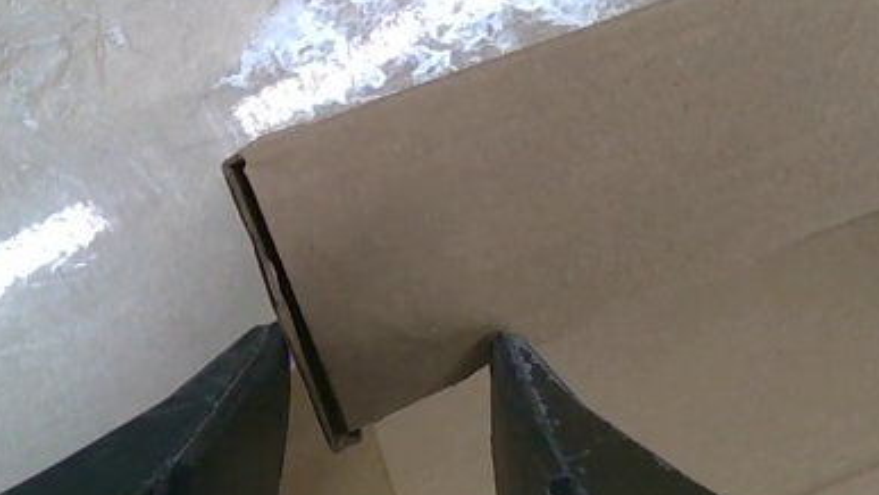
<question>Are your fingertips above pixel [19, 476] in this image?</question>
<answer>yep</answer>
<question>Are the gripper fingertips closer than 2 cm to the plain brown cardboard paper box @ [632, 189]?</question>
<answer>nope</answer>
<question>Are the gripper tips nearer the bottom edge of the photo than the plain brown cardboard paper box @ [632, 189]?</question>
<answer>yep</answer>
